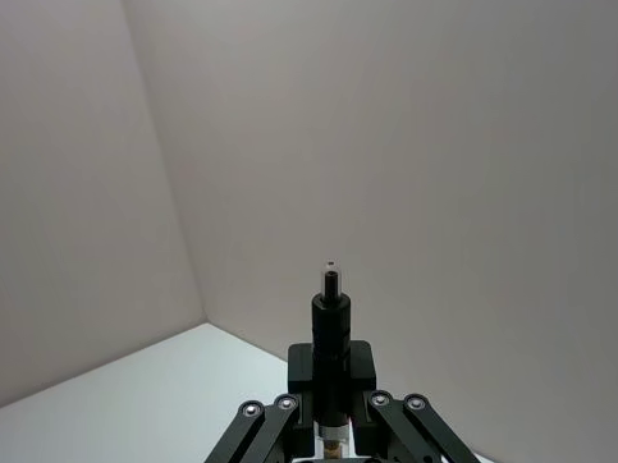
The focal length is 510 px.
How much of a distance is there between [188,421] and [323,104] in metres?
0.437

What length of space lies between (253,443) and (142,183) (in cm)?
78.9

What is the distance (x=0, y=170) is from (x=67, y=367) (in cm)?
33.4

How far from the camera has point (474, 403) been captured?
1.573 ft

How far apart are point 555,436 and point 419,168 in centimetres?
24.9

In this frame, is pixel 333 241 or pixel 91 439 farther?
pixel 91 439

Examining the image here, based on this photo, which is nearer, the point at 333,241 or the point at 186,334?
the point at 333,241

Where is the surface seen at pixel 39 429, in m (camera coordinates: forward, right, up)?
(0.740, -0.389, -0.285)

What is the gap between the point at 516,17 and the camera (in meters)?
0.330

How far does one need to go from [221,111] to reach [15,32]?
1.068ft

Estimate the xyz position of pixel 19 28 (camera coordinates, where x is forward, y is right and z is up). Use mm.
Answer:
(712, -416, 293)

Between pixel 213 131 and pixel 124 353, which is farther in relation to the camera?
pixel 124 353

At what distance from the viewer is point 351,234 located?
0.551 meters

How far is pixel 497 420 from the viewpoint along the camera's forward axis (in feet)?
1.515

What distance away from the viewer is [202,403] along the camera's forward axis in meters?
0.695

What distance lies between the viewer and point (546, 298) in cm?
38.1

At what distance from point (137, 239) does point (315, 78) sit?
0.488 meters

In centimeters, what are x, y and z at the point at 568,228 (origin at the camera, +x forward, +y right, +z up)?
(34.8, 18.2, 0.2)

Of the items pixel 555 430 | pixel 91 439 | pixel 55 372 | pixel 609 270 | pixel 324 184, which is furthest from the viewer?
pixel 55 372

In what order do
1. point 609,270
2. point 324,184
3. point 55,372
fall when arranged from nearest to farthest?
point 609,270 < point 324,184 < point 55,372

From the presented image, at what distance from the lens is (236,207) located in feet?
2.456

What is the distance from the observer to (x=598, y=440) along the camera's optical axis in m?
0.383

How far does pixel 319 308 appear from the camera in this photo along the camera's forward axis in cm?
14.0
